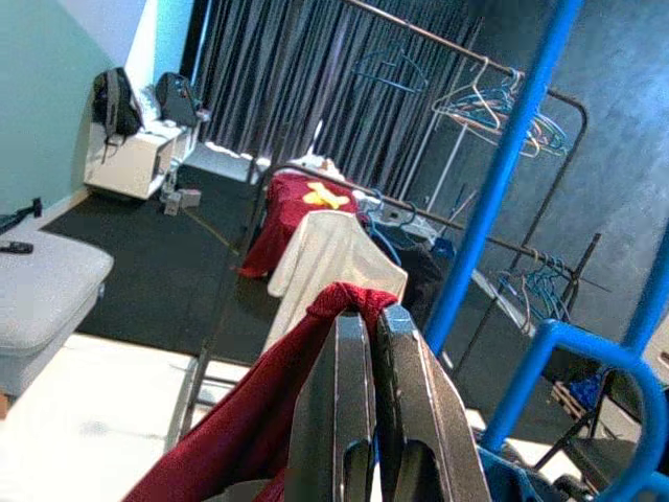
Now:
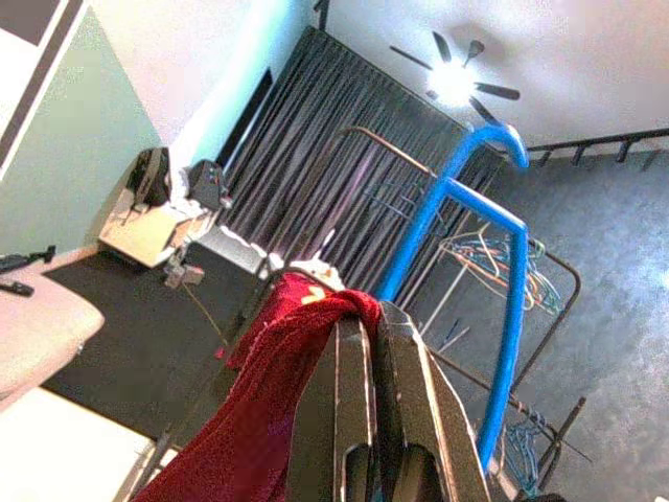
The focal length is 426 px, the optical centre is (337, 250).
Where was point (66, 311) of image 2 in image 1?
[71, 259]
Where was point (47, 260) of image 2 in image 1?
[37, 214]
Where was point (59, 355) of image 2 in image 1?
[78, 301]
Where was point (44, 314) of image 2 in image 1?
[50, 267]
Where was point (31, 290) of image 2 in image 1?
[31, 246]
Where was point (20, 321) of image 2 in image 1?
[29, 279]
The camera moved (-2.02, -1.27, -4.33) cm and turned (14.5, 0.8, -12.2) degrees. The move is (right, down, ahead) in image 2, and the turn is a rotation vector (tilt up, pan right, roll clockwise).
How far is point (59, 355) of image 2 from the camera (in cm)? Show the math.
Same point in image 1: (78, 301)
Lens distortion: small
With the camera's turn undone = (78, 301) rotated by (-14.5, -0.8, 12.2) degrees = (40, 354)
Disparity in x = 40 - 59 = -19 px
Pixels from centre = 40 - 337 = -297 px
Depth = (focal length * move right - pixels from centre * move ahead) / disparity = (426 * (-2.02) - (-297) * (-4.33)) / (-19) = (-860.52 - 1286.01) / (-19) = -2146.53 / (-19) = 113.0 cm
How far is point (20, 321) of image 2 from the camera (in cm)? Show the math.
Same point in image 1: (29, 279)
Lens distortion: small
With the camera's turn undone = (29, 279) rotated by (-14.5, -0.8, 12.2) degrees = (-1, 321)
Disparity in x = -1 - 20 = -21 px
Pixels from centre = -1 - 337 = -338 px
Depth = (focal length * move right - pixels from centre * move ahead) / disparity = (426 * (-2.02) - (-338) * (-4.33)) / (-21) = (-860.52 - 1463.54) / (-21) = -2324.06 / (-21) = 110.7 cm
